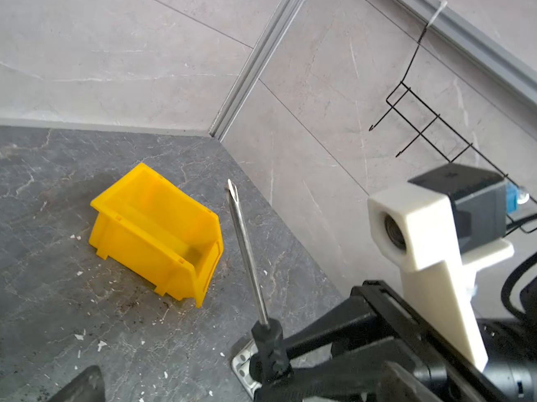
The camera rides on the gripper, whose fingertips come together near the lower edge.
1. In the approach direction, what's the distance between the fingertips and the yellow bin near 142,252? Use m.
0.244
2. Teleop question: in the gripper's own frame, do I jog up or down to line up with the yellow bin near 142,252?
down
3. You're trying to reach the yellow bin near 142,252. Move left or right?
left
